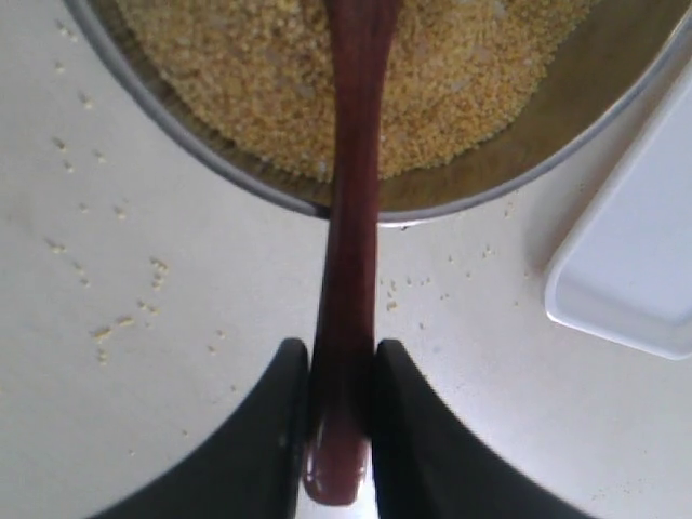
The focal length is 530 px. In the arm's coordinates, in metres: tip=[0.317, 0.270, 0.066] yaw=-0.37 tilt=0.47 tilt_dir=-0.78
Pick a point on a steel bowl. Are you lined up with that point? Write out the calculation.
Steel bowl: at (619, 49)
Going straight down, the gripper lands at: (251, 233)
Error right in the image ≈ 0.072 m
Error up in the image ≈ 0.064 m
Image right, in the arm's axes = (cos(yaw), sin(yaw)) = (cos(-0.37), sin(-0.37)) = (0.932, -0.362)
Image up, in the arm's axes = (-sin(yaw), cos(yaw)) = (0.362, 0.932)
Move = error right × image right + error up × image up = 0.072 × (0.932, -0.362) + 0.064 × (0.362, 0.932) = (0.090, 0.034) m
New position = tip + move = (0.317, 0.270) + (0.090, 0.034) = (0.407, 0.304) m
Distance to move = √(0.090² + 0.034²) = 0.096 m
Lined up (within 0.02 m)? 0.096 ≥ 0.02, so no
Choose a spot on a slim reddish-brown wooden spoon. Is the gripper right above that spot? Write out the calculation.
Slim reddish-brown wooden spoon: at (361, 24)
Going straight down, the gripper lands at: (251, 233)
Error right in the image ≈ 0.010 m
Error up in the image ≈ 0.071 m
Image right, in the arm's axes = (cos(yaw), sin(yaw)) = (cos(-0.37), sin(-0.37)) = (0.932, -0.362)
Image up, in the arm's axes = (-sin(yaw), cos(yaw)) = (0.362, 0.932)
Move = error right × image right + error up × image up = 0.010 × (0.932, -0.362) + 0.071 × (0.362, 0.932) = (0.035, 0.063) m
New position = tip + move = (0.317, 0.270) + (0.035, 0.063) = (0.352, 0.333) m
Distance to move = √(0.035² + 0.063²) = 0.072 m
Lined up (within 0.02 m)? 0.072 ≥ 0.02, so no
